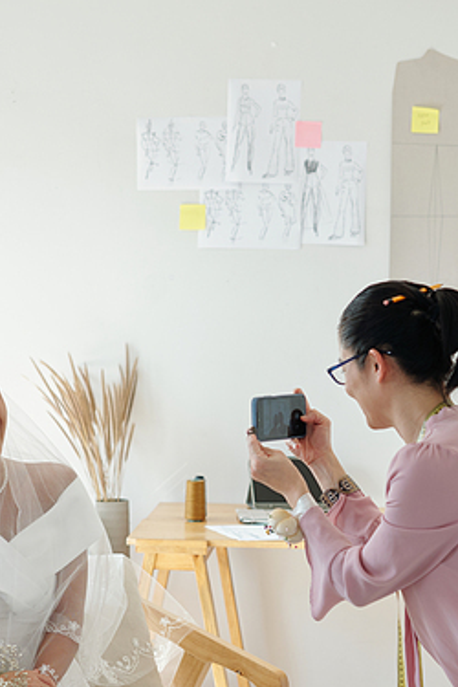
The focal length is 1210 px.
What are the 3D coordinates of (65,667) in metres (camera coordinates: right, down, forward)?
(-0.36, 0.72, 2.62)

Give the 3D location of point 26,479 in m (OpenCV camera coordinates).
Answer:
(-0.46, 0.31, 2.74)

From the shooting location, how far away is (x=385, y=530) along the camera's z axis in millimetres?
1978

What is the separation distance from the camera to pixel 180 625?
123 inches

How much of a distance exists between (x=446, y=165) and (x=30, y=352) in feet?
5.56

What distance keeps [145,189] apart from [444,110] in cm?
113

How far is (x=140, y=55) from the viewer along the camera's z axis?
461 centimetres

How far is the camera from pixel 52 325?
4612 millimetres

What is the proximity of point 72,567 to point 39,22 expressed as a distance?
8.53 ft

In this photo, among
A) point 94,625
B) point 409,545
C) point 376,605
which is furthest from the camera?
point 376,605

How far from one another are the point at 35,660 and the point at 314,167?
2.45 meters

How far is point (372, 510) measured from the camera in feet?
7.60

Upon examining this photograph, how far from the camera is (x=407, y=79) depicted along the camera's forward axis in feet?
14.9

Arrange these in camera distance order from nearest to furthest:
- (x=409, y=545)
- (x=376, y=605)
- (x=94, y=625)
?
(x=409, y=545), (x=94, y=625), (x=376, y=605)

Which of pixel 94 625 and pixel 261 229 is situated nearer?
pixel 94 625

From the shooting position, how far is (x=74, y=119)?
15.2 feet

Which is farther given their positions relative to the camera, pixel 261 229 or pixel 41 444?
pixel 261 229

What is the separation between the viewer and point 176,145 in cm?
458

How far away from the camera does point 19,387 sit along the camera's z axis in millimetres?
4644

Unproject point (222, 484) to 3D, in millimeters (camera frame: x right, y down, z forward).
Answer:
(-24, 534, 4561)

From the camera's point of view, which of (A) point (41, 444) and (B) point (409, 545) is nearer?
(B) point (409, 545)

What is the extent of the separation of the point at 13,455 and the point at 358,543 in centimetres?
92

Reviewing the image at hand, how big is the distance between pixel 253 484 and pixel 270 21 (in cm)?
170
